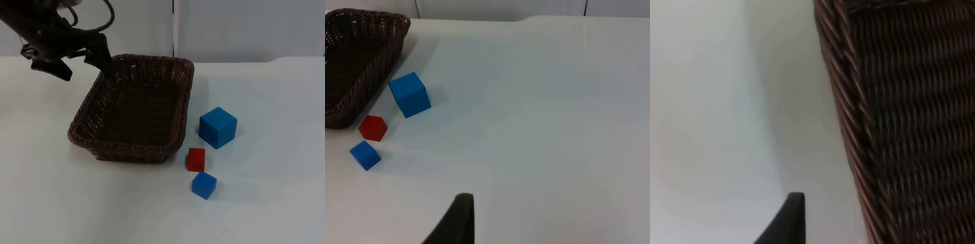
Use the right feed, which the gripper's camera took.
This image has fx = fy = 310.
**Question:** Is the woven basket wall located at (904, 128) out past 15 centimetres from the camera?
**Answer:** Yep

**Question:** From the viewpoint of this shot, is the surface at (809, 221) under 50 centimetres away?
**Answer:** Yep

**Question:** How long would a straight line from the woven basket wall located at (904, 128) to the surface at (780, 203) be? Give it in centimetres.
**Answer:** That's roughly 10.8 centimetres.

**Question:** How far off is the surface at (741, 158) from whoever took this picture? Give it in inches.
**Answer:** Roughly 8.3 inches.

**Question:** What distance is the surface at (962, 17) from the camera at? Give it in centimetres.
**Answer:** I'd estimate 26.4 centimetres.

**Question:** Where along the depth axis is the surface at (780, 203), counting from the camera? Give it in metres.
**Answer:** 0.214 metres or so.

